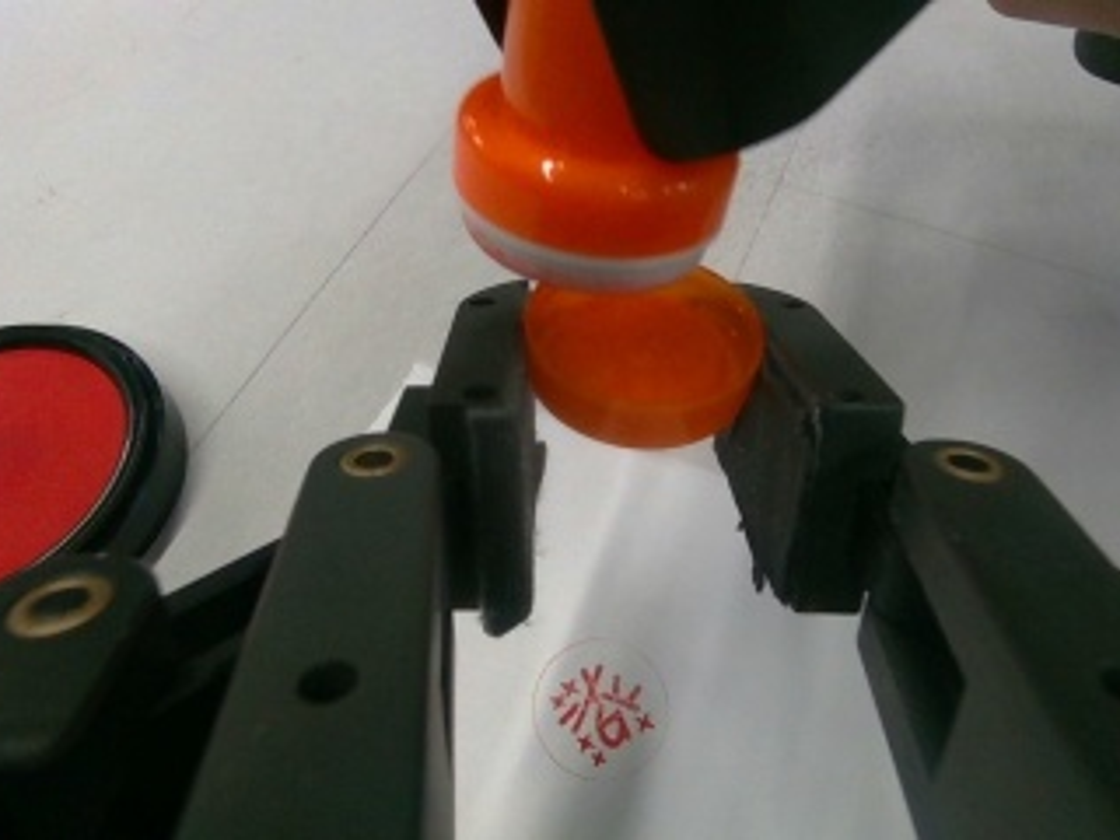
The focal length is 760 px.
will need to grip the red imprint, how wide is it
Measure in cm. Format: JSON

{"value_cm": 2.3}

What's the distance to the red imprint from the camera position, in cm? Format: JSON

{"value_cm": 13.4}

